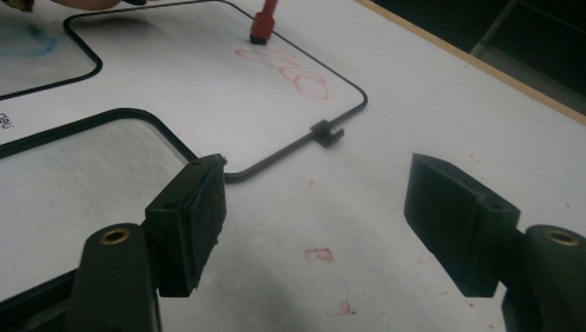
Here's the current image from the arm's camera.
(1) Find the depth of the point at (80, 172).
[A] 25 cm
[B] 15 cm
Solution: B
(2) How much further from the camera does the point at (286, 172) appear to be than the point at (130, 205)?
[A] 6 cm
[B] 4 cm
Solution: B
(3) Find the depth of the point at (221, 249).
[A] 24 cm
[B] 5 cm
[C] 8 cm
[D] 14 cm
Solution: D
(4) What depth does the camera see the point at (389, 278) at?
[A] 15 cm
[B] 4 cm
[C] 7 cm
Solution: A
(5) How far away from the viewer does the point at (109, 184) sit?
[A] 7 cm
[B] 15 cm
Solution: B
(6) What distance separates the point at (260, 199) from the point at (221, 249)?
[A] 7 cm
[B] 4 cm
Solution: B
